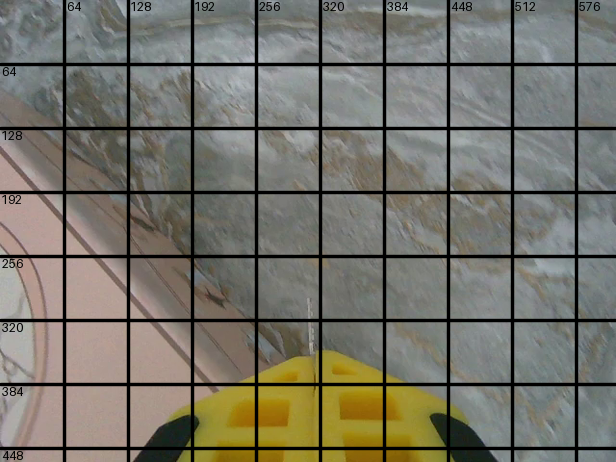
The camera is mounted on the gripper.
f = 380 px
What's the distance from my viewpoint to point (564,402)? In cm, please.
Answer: The camera is 16.0 cm from point (564,402).
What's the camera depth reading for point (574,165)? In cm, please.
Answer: Maybe 18.1 cm.
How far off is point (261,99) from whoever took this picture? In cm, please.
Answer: The camera is 20.4 cm from point (261,99).
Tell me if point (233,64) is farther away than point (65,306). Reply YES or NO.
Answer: YES
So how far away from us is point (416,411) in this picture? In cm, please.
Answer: Approximately 6.4 cm.
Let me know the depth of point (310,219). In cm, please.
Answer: The depth is 18.7 cm.
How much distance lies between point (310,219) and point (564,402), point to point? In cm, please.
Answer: That's roughly 13.8 cm.
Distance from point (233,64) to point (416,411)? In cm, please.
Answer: It's about 20.2 cm.
